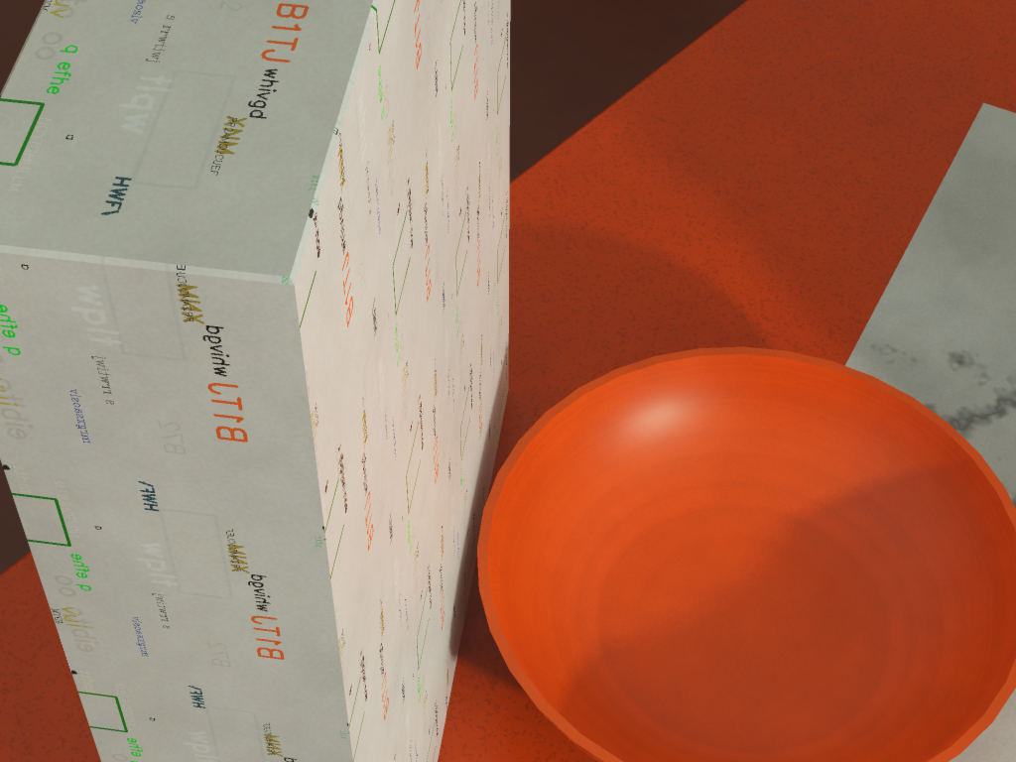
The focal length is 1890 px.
| the surface at (107, 761) distance to camera (cm) | 39.5 |
| estimated depth of the bowl seen at (752, 567) (cm) | 57.7 |
| the bowl seen at (752, 567) ↔ the surface at (737, 748) distance (cm) | 6.3 |
| distance from camera to the surface at (370, 155) (cm) | 32.1 |
| camera depth of the surface at (315, 535) (cm) | 31.9 |
| the surface at (789, 720) observed depth (cm) | 54.3 |
